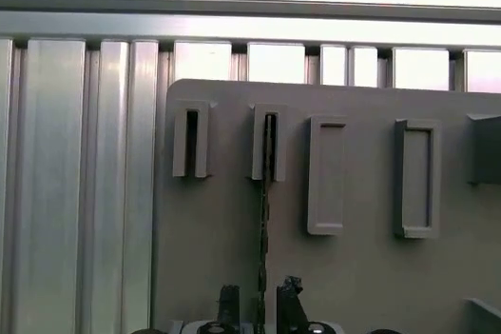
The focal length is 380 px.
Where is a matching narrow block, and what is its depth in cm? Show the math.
Location: (326, 128)
Opposite edges: (325, 234), (327, 115)
Apparent span = sqrt((327 - 325)^2 + (234 - 115)^2) = 119 px
Actual span: about 5.8 cm
Distance = focal length * actual span / apparent span = 380 * 5.8 / 119 = 18.5 cm
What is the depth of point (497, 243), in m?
0.194
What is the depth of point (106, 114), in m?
0.201
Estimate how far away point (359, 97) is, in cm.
19.5
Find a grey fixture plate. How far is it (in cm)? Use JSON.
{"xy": [371, 276], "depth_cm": 19.3}
